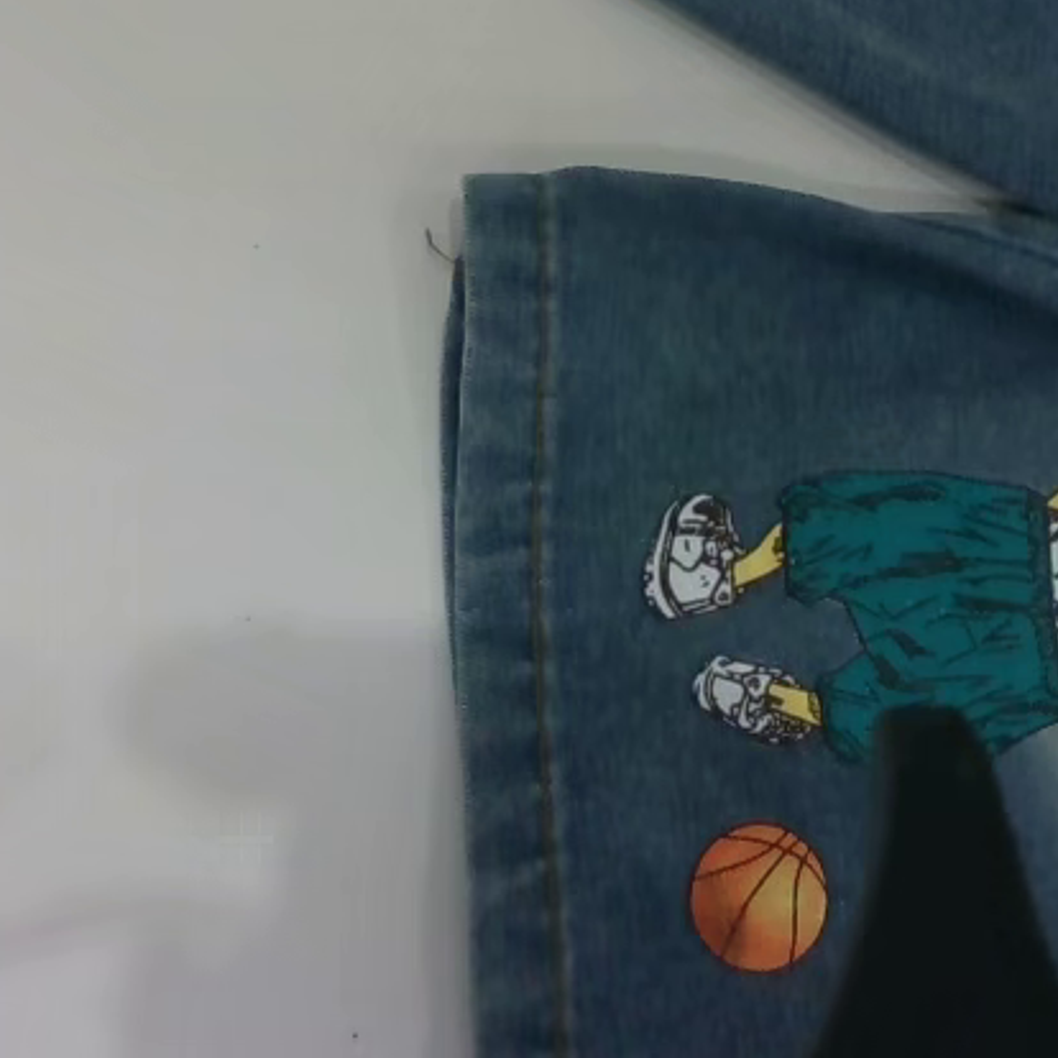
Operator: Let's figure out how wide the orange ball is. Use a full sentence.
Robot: The physical width of the orange ball comes out to 0.027 m.
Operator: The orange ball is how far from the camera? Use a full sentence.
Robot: Seen from the camera, the orange ball lies at a depth of 0.300 m.
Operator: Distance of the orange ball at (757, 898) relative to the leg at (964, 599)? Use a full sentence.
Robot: The straight-line distance between the leg and the orange ball is 0.074 m.
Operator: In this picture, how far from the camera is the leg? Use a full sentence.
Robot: The distance between the lens and the leg is 0.323 m.
